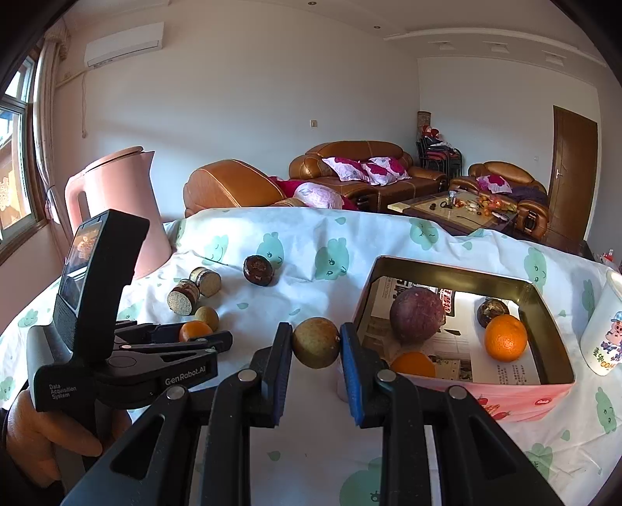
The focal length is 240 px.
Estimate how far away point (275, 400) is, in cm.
6.9
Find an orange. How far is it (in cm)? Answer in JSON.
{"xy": [506, 332], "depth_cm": 15.2}
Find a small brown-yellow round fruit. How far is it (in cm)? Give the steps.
Location: (316, 336)
Edges: (315, 317), (315, 368)
Size in the image = 368 - 317 = 51 px
Real size ≈ 2.5 cm
Depth = focal length · real size / size in the image = 240 · 2.5 / 51 = 11.8 cm
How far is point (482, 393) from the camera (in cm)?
10.8
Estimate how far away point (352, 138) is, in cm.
290.2
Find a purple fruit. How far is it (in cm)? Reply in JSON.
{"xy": [418, 311], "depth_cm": 17.9}
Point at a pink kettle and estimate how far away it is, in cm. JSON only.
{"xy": [117, 181], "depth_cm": 25.8}
